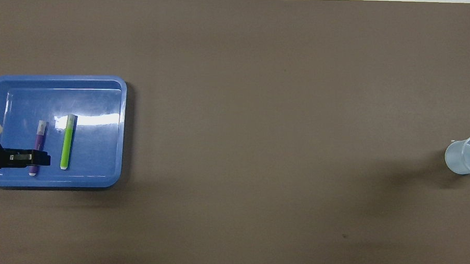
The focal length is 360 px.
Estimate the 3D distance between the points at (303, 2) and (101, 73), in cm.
54.6
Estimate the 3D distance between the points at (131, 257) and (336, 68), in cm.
67.6
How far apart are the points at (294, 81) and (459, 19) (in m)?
0.47
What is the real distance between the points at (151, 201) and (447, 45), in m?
0.84
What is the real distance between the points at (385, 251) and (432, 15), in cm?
61.8
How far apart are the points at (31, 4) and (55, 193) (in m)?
0.50
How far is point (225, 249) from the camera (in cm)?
84.4
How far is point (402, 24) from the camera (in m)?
0.93
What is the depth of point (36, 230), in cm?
83.9
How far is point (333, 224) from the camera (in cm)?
85.2
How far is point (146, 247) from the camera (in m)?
0.84
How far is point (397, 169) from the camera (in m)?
0.88
